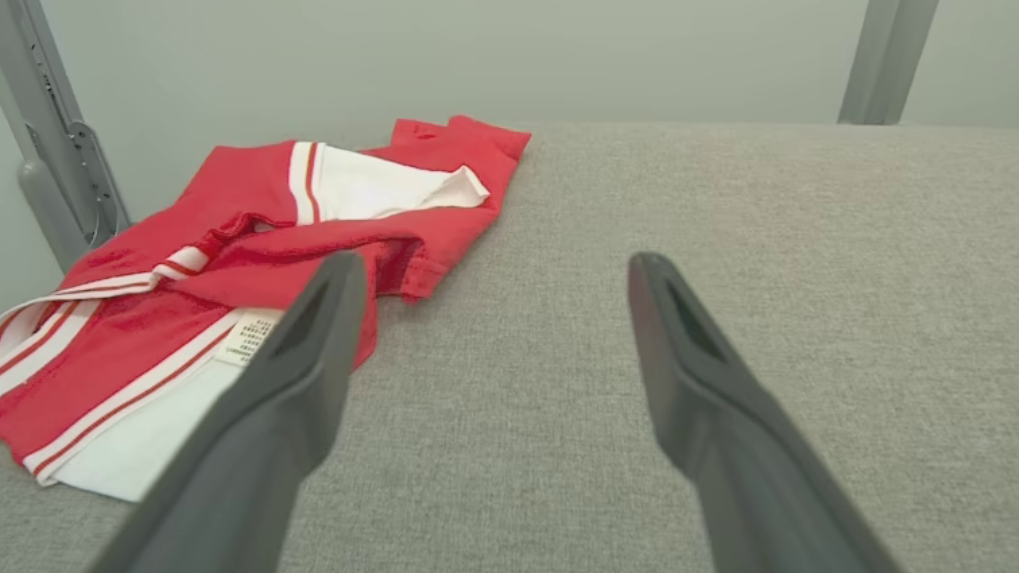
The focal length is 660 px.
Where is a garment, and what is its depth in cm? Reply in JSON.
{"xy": [101, 368], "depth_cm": 29.9}
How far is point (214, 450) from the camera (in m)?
0.07
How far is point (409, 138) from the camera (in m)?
0.48
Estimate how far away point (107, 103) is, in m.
0.86
